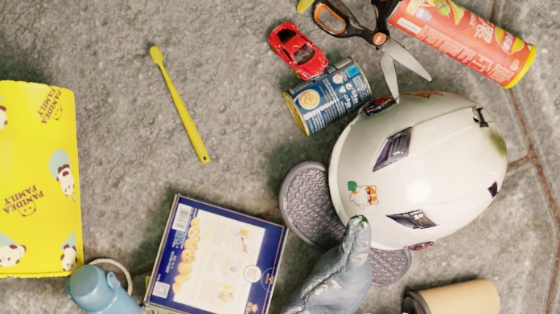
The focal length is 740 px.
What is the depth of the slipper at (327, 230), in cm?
113.6
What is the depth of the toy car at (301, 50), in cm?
107.8
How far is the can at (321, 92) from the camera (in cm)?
109.1
